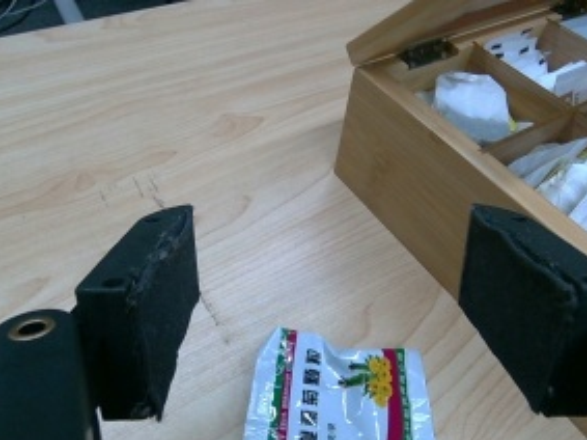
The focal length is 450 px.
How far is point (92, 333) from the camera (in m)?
0.074
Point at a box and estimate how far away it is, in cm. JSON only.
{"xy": [415, 169], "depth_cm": 22.2}
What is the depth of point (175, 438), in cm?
18.6
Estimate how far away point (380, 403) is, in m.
0.188
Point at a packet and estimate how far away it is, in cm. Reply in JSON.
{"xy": [339, 436], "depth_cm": 17.8}
